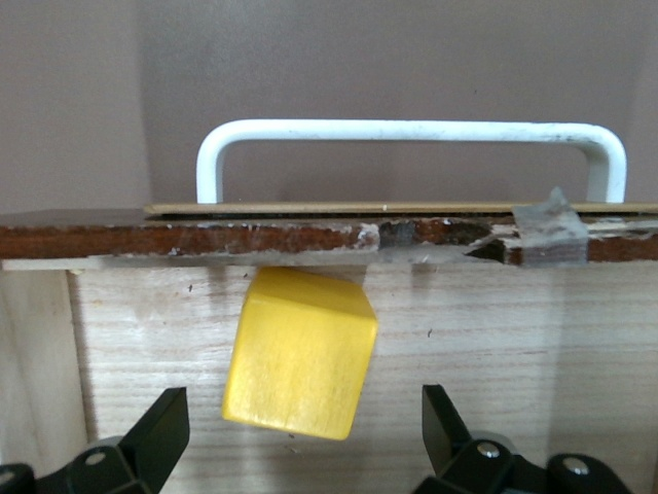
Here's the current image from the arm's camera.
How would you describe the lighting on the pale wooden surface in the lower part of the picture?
Bright, with soft shadows
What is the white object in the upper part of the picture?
A white bar handle
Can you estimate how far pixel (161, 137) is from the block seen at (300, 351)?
About 0.205 m.
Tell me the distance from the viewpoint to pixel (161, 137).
About 0.274 m.
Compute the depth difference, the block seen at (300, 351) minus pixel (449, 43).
About -0.131 m.
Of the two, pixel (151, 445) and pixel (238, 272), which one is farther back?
Pixel (238, 272).
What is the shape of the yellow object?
The yellow object is shaped like a cube with rounded edges.
